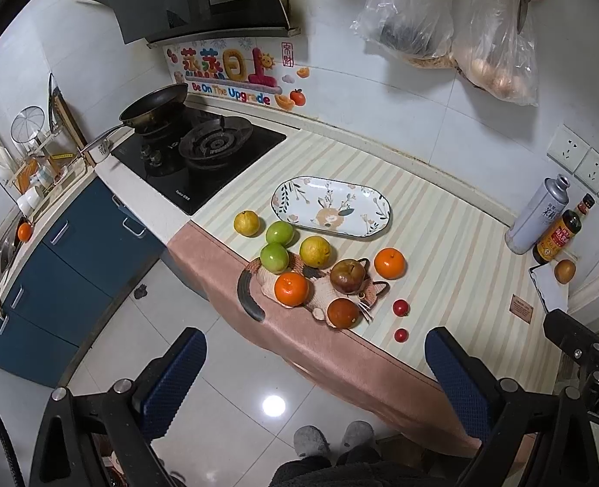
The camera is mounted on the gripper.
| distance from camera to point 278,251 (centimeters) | 52.1 |
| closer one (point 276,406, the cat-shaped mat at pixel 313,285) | cat-shaped mat at pixel 313,285 |
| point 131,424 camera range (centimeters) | 5.3 |
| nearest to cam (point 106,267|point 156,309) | point 106,267 |
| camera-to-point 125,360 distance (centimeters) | 116.1 |
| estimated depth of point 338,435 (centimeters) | 94.7 |
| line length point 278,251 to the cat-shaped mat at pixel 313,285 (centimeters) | 9.6 |
